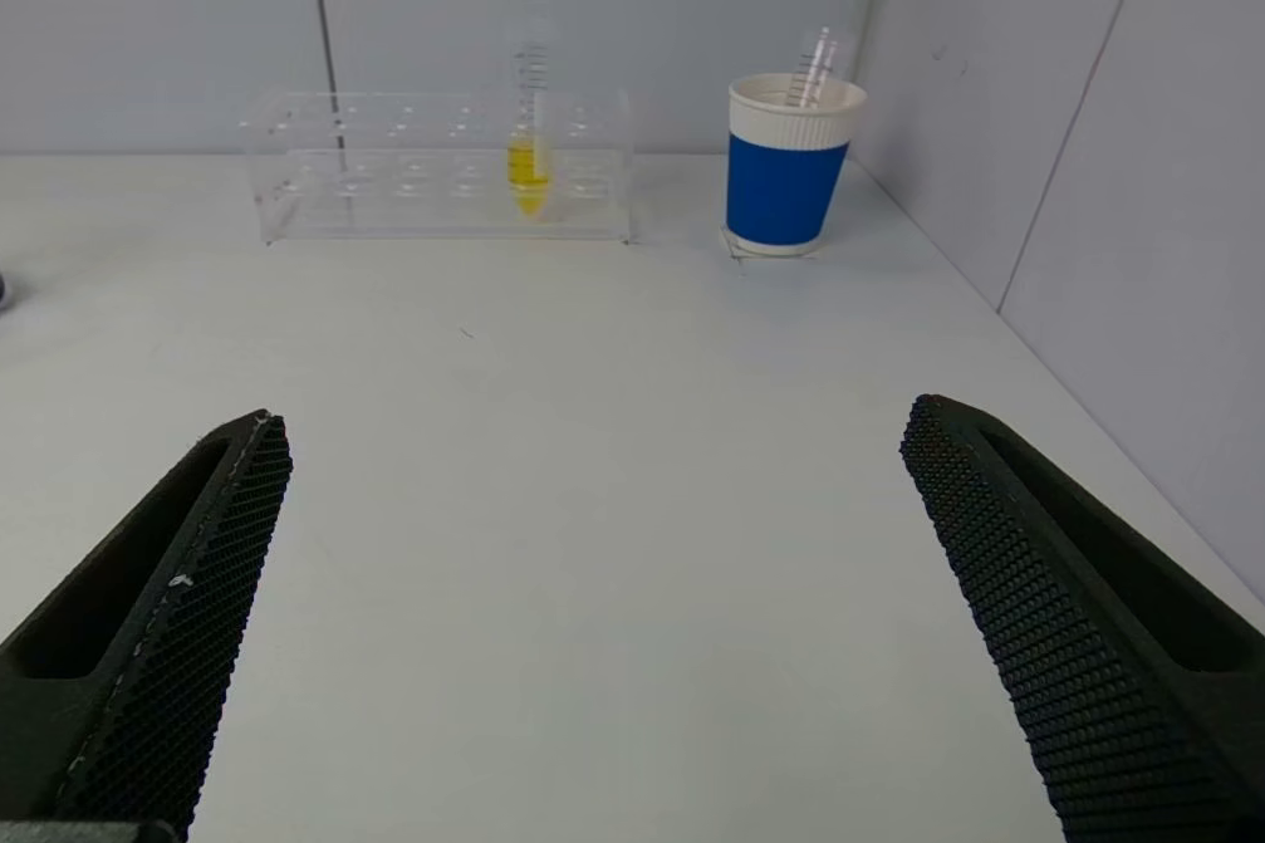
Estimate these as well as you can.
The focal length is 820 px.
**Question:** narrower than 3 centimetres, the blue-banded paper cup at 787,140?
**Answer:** Nope.

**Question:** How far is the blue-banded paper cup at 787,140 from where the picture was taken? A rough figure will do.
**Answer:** About 45 centimetres.

